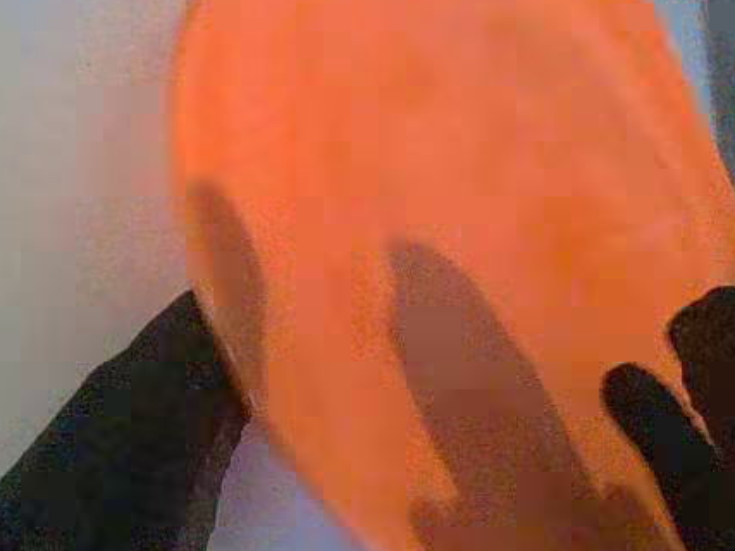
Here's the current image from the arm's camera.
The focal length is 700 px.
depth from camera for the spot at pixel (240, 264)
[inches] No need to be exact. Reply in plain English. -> Around 4 inches.
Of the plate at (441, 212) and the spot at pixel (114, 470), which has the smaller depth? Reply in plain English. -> The spot at pixel (114, 470) is closer.
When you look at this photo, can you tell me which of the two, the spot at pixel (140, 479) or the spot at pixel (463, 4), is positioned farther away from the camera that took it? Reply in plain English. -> The spot at pixel (463, 4) is the farther one.
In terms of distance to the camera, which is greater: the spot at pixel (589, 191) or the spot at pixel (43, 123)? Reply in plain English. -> The spot at pixel (589, 191), by depth.
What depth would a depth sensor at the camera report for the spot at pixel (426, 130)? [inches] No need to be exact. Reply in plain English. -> Around 6 inches.
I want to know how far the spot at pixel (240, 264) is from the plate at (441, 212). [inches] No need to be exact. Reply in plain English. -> It comes to 2 inches.
